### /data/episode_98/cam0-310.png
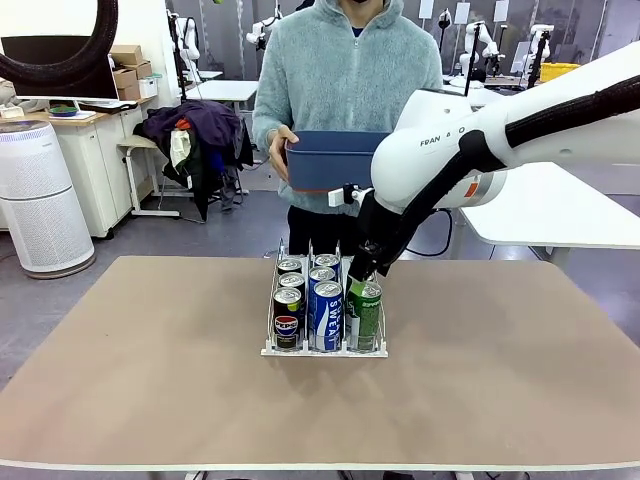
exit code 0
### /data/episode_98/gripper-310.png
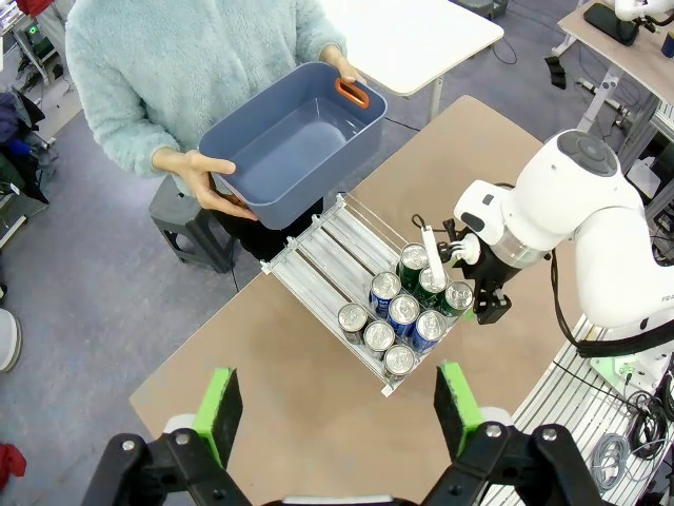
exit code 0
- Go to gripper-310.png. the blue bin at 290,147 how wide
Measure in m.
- Roughly 0.297 meters.
